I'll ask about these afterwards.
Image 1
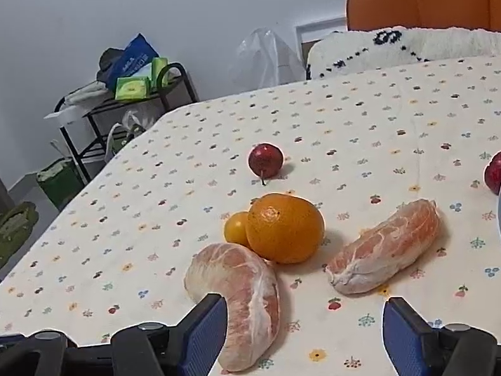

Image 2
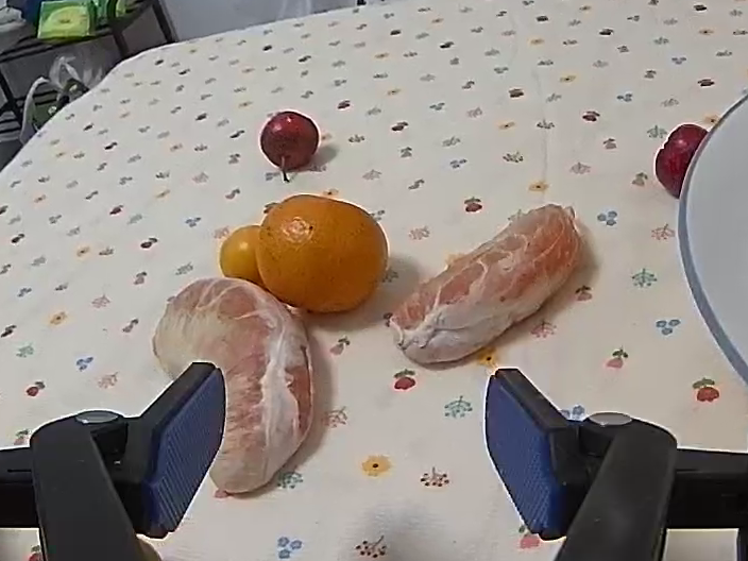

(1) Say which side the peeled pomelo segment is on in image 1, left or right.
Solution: right
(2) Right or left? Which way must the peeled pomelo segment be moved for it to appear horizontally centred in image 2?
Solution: left
